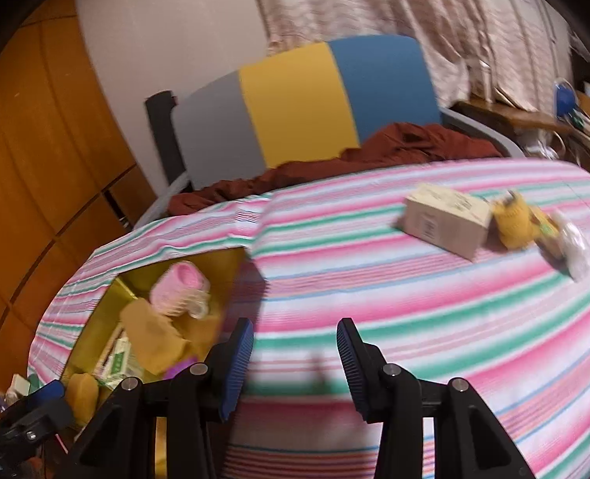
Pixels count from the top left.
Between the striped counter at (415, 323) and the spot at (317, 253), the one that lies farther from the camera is the spot at (317, 253).
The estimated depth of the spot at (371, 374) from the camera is 6.9 centimetres.
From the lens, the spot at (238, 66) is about 92.0 centimetres away.
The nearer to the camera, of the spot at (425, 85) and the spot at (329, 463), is the spot at (329, 463).
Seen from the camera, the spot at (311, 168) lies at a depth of 45.9 centimetres.
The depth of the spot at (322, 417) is 13.7 centimetres.
